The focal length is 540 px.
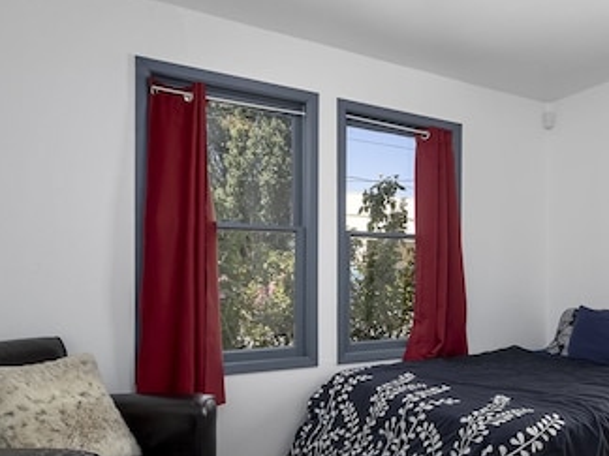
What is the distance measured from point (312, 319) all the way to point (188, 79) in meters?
1.52

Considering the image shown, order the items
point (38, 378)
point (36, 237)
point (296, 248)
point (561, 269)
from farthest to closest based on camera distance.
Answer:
point (561, 269) → point (296, 248) → point (36, 237) → point (38, 378)

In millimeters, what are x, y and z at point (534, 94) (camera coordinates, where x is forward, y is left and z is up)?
(4177, -1851, 1059)

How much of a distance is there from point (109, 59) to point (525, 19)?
2227 mm

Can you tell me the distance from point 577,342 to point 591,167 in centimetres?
141

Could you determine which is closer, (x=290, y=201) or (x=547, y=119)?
(x=290, y=201)

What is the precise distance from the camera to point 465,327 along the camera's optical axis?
367cm

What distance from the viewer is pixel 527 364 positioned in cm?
314

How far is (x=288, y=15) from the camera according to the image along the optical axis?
10.3 ft

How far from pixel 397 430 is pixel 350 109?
207cm

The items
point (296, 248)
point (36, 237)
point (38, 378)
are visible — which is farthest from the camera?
point (296, 248)

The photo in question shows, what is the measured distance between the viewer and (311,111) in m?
3.40

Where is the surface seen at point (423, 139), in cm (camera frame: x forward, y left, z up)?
(377, -86, 61)

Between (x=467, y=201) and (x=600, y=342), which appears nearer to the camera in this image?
(x=600, y=342)

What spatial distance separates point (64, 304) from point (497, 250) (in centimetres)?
292

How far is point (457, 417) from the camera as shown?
207 centimetres

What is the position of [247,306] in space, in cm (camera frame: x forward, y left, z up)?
(328, 32, -48)

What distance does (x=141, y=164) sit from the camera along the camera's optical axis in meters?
2.98

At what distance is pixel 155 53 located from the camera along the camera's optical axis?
3060 mm

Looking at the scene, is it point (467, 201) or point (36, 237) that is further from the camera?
point (467, 201)

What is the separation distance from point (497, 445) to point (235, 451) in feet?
5.46

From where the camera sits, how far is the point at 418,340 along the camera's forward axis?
3.57m

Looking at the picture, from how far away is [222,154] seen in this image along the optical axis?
3.32 meters
